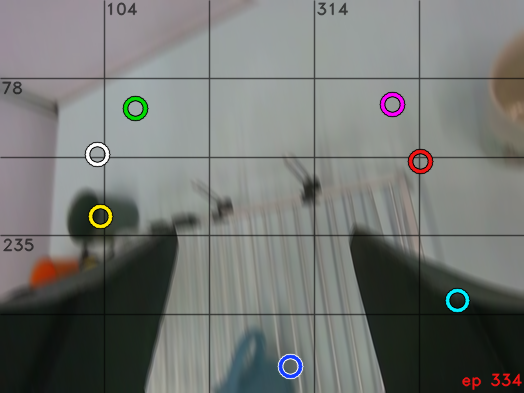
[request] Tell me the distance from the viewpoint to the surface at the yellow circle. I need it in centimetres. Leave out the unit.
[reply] 52.3
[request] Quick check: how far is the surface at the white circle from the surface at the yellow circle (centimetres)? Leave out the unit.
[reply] 23.3
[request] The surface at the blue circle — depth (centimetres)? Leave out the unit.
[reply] 42.1
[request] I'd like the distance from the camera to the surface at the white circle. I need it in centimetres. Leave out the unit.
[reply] 69.5
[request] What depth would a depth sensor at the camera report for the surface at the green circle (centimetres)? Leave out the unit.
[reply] 66.0
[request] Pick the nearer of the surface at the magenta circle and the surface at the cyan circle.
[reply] surface at the cyan circle
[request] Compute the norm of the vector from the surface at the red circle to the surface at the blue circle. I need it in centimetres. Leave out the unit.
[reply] 31.2
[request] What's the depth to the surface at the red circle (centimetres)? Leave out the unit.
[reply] 38.7
